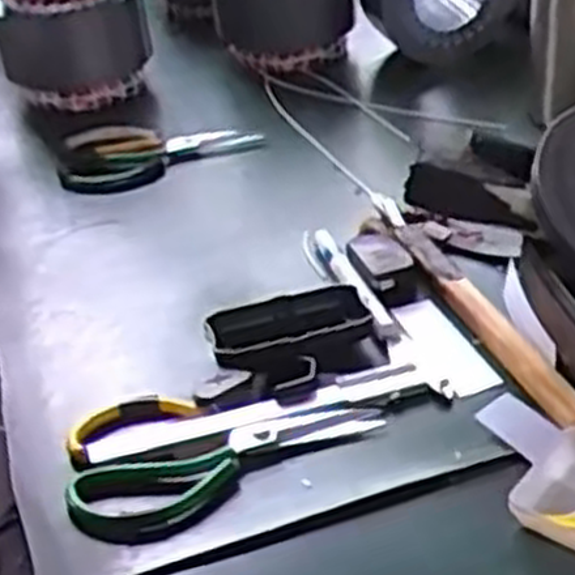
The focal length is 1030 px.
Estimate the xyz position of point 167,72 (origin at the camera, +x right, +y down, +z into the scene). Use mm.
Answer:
(-127, -229, 1157)

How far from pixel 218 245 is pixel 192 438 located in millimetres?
245

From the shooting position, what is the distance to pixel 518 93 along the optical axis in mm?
1092

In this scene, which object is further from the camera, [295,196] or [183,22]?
[183,22]

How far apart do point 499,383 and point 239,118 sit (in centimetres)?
56.8

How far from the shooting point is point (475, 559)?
1.836 ft

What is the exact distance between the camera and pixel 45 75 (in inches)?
44.45

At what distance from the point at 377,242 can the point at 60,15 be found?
1.486ft

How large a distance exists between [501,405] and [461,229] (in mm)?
222

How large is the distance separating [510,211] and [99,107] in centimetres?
57.0

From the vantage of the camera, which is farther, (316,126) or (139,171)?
(316,126)

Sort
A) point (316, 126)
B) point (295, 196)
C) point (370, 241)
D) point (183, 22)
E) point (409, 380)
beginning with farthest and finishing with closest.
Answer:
point (183, 22) > point (316, 126) > point (295, 196) > point (370, 241) > point (409, 380)

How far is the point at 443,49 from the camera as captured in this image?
3.789ft

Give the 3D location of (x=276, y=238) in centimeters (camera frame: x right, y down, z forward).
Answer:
(-0.9, -4.0, 87.4)

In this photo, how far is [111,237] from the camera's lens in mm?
897

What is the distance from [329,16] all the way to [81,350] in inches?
23.43

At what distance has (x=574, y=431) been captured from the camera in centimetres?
60.9

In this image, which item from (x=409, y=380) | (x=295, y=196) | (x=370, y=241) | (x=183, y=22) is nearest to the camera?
(x=409, y=380)

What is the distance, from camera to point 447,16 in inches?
45.23

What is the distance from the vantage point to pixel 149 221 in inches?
36.08

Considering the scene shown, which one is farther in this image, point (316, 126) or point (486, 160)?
point (316, 126)

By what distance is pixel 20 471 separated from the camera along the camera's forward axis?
0.64 metres

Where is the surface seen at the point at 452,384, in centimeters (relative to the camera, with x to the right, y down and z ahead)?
(10.9, 6.4, 67.3)
